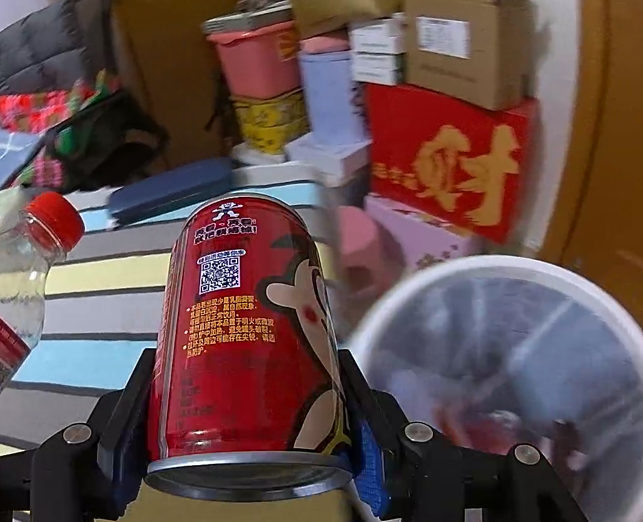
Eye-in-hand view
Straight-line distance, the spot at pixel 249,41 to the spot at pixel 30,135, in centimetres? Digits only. 60.0
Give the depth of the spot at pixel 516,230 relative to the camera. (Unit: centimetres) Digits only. 94.5
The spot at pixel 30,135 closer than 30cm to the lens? no
